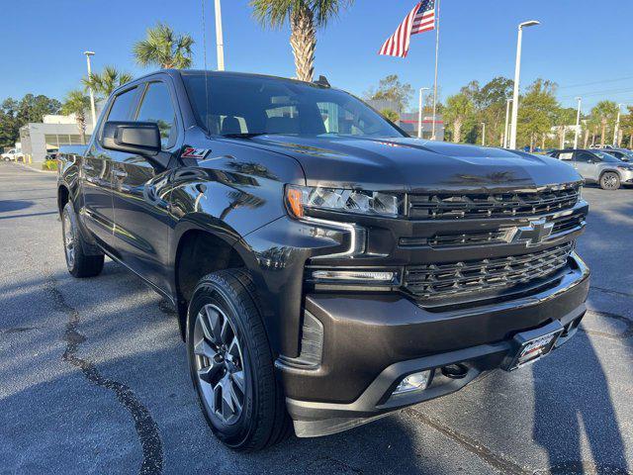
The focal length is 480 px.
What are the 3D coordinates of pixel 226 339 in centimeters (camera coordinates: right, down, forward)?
(-42, 48, 229)

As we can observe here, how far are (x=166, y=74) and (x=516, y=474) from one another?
10.0 feet

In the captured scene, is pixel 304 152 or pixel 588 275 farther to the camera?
pixel 588 275

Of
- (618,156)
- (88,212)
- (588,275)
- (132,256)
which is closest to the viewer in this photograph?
(588,275)

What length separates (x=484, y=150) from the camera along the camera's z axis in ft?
7.90

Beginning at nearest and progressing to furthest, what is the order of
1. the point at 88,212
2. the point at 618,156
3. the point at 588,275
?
the point at 588,275 → the point at 88,212 → the point at 618,156

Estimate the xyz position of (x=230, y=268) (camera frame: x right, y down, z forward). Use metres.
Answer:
(-0.40, 0.15, 2.28)

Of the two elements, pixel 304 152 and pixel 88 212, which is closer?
pixel 304 152

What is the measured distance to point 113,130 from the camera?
9.30ft

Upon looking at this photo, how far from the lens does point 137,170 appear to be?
315 centimetres

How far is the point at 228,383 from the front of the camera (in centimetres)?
229

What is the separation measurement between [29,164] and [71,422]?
57356 millimetres

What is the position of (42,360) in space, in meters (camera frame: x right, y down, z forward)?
(-1.85, 0.83, 3.26)

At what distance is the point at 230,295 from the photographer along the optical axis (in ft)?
6.81

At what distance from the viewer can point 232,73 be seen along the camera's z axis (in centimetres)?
342

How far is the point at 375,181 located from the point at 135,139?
1575 millimetres

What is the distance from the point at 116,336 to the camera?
144 inches

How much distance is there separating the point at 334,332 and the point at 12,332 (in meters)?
3.19

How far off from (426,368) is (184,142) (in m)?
1.81

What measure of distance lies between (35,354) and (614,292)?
5.11 m

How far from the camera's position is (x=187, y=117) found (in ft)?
9.35

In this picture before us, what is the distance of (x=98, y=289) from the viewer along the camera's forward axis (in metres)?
4.85

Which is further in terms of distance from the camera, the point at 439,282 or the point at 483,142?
the point at 483,142
